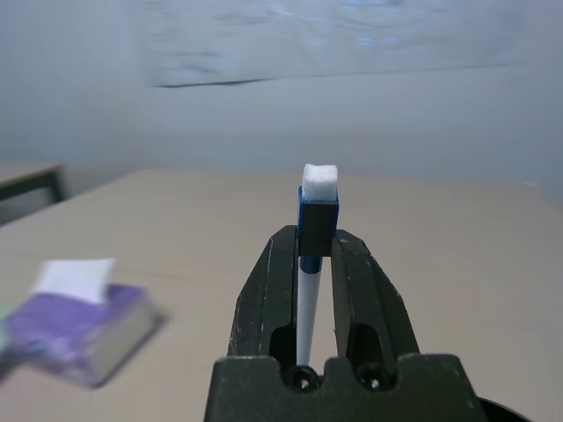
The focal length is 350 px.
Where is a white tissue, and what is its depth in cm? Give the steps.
Position in the image: (319, 178)
Opposite edges: (303, 181), (336, 183)
Span in pixels = √((336 - 303)² + (183 - 181)²) = 33 px
Actual span ≈ 1.1 cm
Distance from the camera = focal length × actual span / span in pixels = 350 × 1.1 / 33 = 11.7 cm
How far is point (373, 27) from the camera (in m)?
1.22
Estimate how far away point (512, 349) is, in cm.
36.7
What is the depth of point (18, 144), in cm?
197.5
